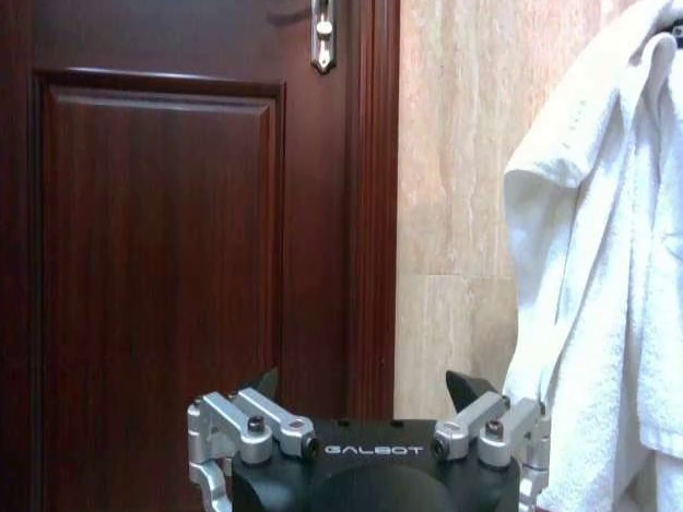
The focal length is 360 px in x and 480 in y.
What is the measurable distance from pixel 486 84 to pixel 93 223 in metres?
0.715

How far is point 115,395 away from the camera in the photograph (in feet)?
2.140

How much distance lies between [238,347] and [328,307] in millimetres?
177

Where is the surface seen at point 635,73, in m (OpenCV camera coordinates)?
(0.317, -0.147, 0.381)

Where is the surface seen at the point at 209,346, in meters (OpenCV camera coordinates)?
(-0.246, 0.127, 0.664)

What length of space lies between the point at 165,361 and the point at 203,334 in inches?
3.11

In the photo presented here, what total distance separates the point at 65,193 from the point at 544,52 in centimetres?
86.2

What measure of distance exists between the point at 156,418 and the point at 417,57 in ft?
2.201

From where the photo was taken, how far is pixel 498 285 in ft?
1.970

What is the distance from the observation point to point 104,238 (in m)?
0.646

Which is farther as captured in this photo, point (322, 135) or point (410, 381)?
point (322, 135)

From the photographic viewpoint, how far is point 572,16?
614mm

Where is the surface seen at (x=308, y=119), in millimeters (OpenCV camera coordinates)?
(-61, -193, 674)

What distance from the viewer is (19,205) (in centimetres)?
62.7

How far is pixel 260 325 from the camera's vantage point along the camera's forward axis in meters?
0.671

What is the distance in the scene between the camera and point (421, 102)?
0.591 meters

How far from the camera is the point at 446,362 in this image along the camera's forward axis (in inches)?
23.31

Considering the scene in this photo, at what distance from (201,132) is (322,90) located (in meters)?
0.233

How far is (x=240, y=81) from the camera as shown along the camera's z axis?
0.663m

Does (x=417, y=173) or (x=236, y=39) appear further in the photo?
(x=236, y=39)
